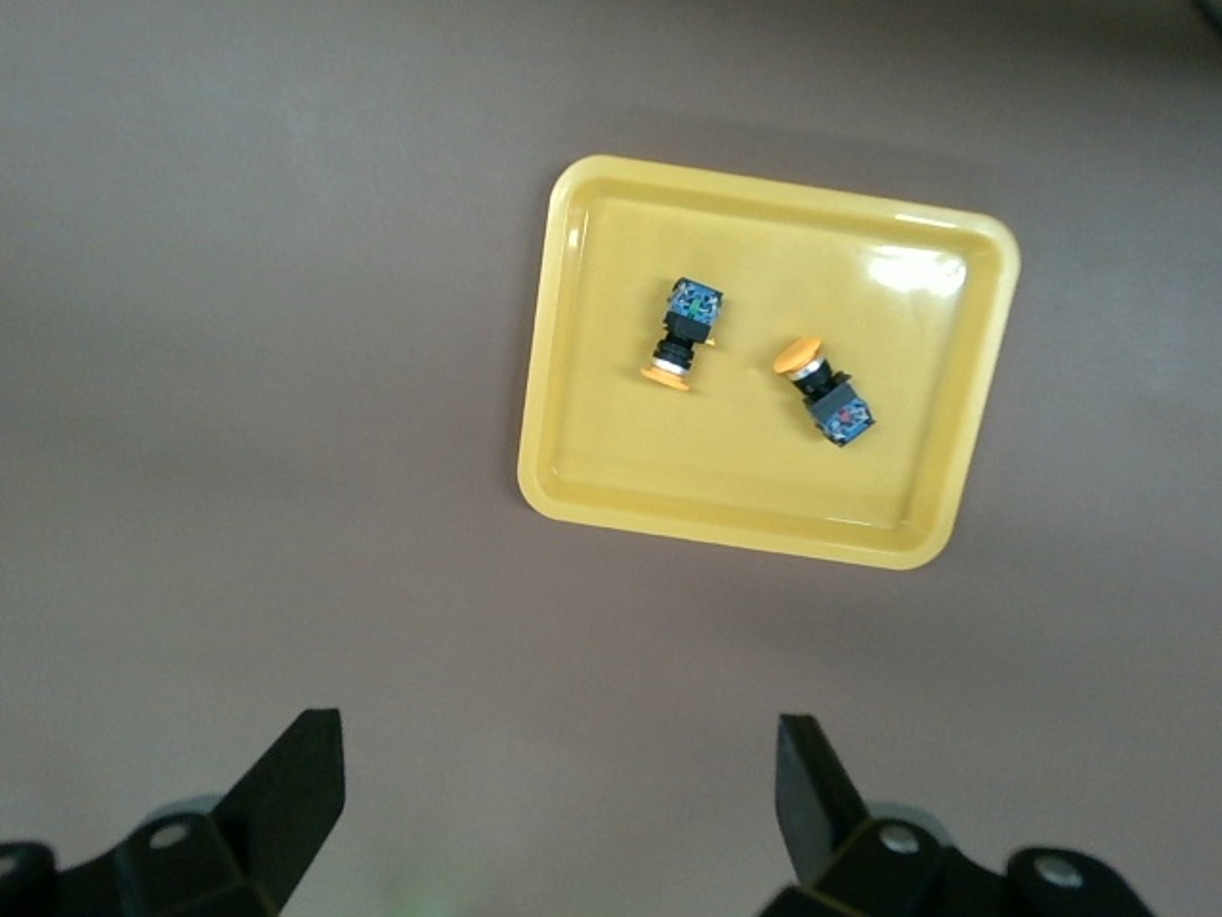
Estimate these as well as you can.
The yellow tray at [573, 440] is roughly 33.8 cm across.
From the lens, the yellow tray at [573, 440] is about 58.1 cm away.
